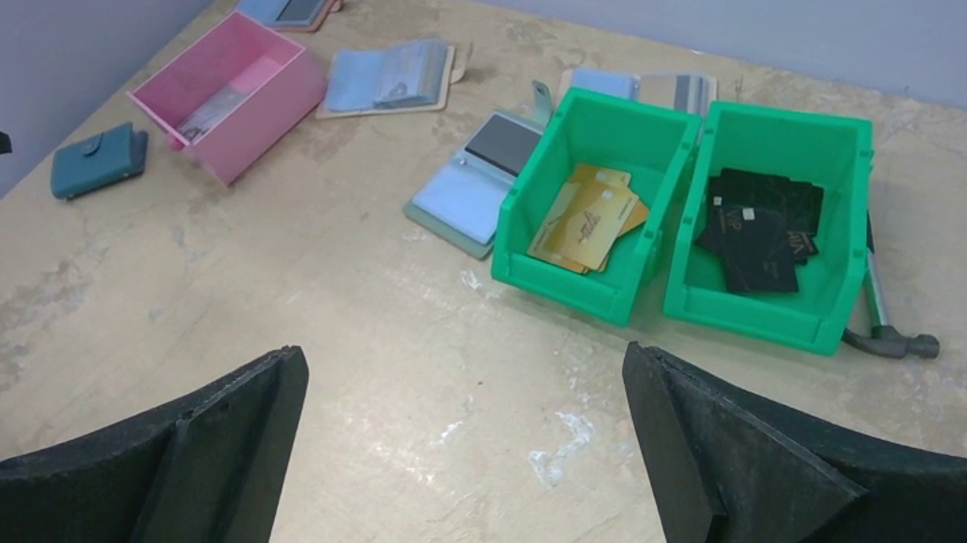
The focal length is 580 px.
- the dark teal wallet z-depth: 27.5 inches
- the dark teal wallet real-world length: 4.6 inches
